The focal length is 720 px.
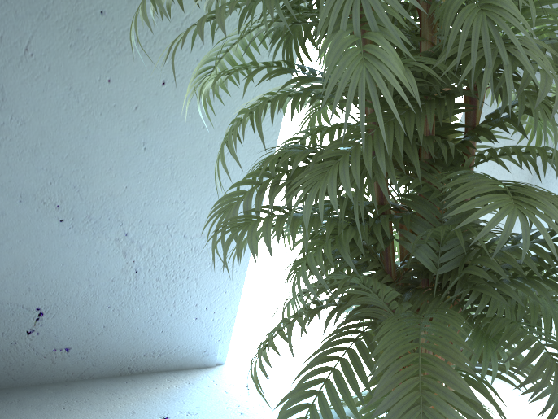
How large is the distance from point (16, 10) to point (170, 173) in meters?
0.76

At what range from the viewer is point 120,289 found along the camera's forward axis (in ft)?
8.99

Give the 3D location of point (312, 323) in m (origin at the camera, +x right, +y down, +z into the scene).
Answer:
(0.17, 0.58, 3.74)

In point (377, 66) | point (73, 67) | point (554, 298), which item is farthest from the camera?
point (73, 67)

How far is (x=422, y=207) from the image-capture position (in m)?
1.29

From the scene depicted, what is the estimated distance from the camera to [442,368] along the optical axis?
1.03m

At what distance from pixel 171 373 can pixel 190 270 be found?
0.65m

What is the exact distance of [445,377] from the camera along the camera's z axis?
39.8 inches

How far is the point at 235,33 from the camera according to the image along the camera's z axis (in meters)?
1.47

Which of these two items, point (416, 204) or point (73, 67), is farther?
point (73, 67)

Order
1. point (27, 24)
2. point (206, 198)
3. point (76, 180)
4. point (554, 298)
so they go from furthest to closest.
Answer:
point (206, 198)
point (76, 180)
point (27, 24)
point (554, 298)

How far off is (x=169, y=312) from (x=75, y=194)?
0.77m

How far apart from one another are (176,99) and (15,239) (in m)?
0.77

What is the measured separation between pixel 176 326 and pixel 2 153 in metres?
1.15

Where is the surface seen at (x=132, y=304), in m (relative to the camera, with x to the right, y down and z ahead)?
(-0.58, 0.37, 2.83)

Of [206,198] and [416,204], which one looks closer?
[416,204]

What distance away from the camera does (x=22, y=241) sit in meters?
2.43

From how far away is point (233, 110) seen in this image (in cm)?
228

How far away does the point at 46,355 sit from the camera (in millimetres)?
2909

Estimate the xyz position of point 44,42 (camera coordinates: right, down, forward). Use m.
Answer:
(-0.65, -0.46, 1.93)

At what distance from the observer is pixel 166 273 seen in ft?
9.02

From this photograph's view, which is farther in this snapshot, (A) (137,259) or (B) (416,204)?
(A) (137,259)

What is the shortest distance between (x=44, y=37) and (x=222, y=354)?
5.79 feet
